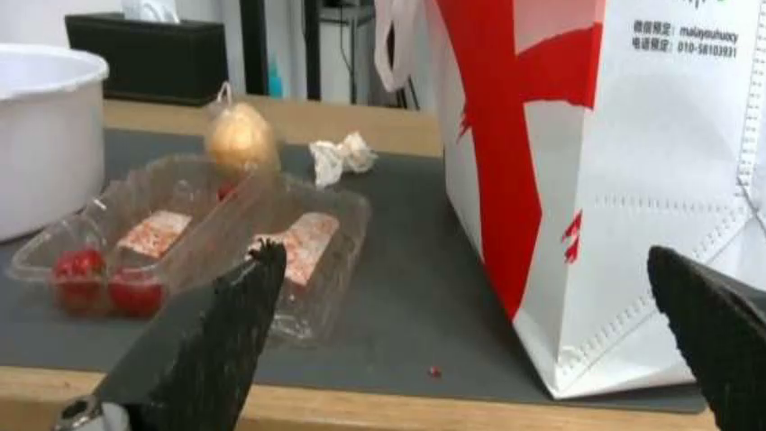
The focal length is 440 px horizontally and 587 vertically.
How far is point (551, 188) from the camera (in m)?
0.25
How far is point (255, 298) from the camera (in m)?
0.11
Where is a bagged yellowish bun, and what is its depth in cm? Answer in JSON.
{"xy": [240, 140], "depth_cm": 48.9}
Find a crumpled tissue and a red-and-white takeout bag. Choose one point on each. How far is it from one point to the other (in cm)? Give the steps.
Crumpled tissue: pixel (340, 156), depth ≈ 53.1 cm
Red-and-white takeout bag: pixel (650, 140), depth ≈ 23.0 cm
Offset in the image plane ≈ 23.0 cm
Depth offset = 53.1 - 23.0 = 30.1 cm
Total distance = √(offset in the image plane² + depth offset²) = √(23.0² + 30.1²) = 37.9 cm
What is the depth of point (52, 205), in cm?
37.8
